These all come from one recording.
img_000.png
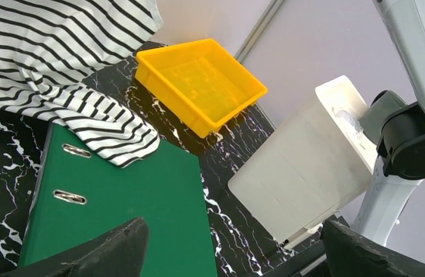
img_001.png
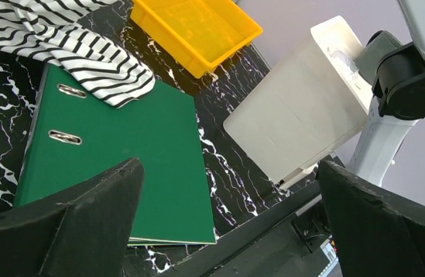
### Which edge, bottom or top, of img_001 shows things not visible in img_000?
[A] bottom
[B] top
[A]

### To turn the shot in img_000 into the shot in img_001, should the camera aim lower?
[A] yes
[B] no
[A]

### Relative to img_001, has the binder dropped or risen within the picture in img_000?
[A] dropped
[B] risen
[A]

